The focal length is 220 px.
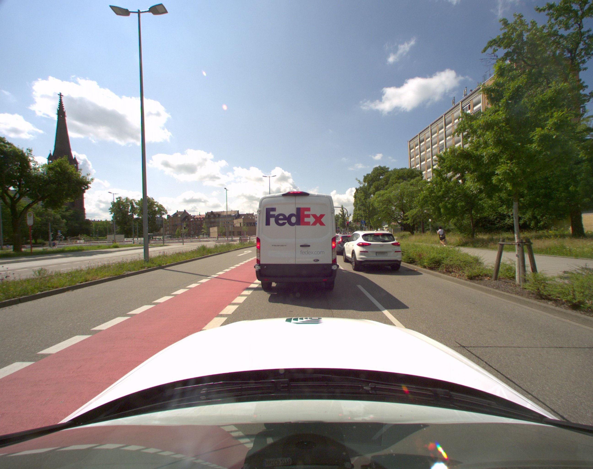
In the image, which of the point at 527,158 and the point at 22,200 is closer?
the point at 527,158

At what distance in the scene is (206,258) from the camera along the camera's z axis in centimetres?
1411

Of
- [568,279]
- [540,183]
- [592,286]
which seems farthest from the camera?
[540,183]

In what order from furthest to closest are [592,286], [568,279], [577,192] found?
[577,192] > [568,279] > [592,286]

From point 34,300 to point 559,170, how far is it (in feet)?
73.7

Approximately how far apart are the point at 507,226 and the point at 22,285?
3610 centimetres

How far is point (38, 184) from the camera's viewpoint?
21.0 meters

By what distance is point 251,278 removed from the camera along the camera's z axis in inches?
303

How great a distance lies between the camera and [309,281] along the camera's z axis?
203 inches

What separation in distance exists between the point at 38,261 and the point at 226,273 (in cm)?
1770

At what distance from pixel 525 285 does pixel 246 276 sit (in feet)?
24.9

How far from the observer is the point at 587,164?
11814 millimetres

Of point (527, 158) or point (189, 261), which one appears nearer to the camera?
point (527, 158)

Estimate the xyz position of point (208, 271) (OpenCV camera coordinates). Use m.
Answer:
(-3.83, 1.58, 9.24)

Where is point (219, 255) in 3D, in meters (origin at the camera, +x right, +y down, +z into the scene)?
(-5.91, 1.58, 16.06)

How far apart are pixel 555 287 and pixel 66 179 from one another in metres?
35.7

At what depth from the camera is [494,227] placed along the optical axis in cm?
2545

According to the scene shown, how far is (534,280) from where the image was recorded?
188 inches

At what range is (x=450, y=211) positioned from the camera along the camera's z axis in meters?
16.0

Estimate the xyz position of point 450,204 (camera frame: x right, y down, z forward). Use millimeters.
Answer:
(10706, -2011, 15894)

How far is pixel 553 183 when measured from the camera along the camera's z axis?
12.7m

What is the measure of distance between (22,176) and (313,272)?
108 ft

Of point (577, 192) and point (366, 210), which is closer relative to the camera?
point (577, 192)
